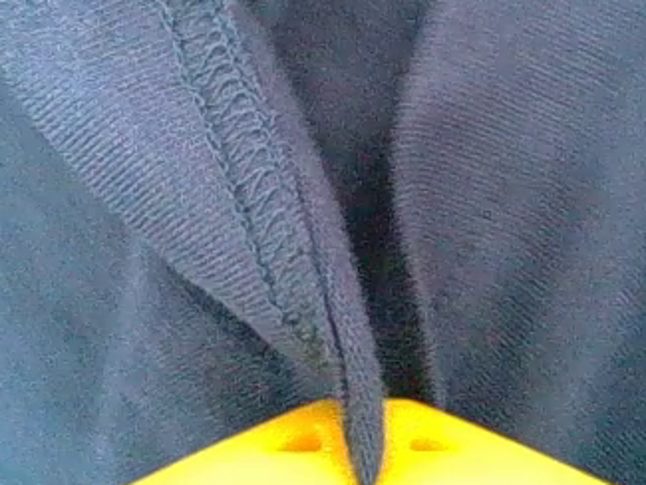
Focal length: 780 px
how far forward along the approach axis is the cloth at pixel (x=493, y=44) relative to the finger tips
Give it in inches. 1.3
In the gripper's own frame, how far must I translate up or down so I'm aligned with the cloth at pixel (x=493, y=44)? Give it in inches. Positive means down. -1.5
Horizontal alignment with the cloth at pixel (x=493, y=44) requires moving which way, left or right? right
